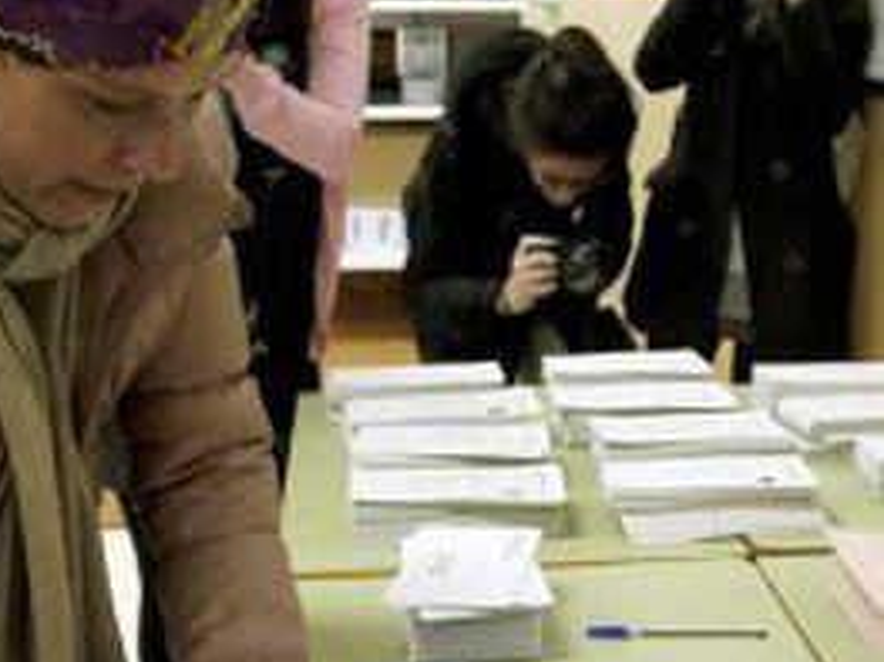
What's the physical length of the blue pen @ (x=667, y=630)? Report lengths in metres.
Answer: about 0.15 m
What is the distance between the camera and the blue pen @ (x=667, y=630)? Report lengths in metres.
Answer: about 1.96 m
